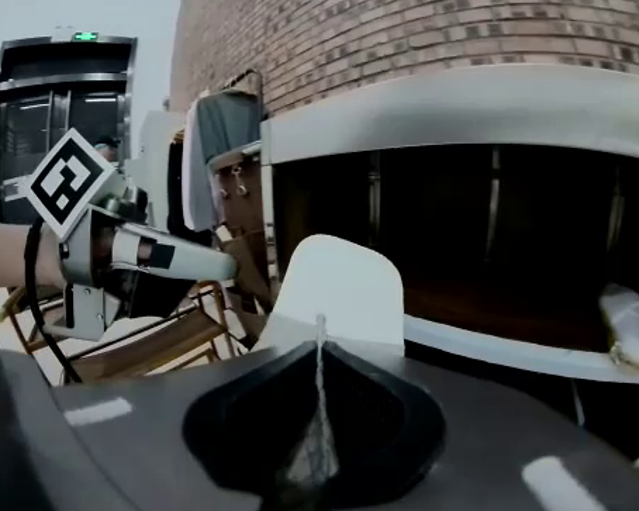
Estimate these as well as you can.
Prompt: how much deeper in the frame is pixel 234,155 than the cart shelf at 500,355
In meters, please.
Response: 0.200 meters

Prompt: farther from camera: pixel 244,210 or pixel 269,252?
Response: Pixel 244,210

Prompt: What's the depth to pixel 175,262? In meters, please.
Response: 0.154 meters

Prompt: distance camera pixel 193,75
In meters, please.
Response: 1.502 meters

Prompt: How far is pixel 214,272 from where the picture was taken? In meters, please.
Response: 0.174 meters

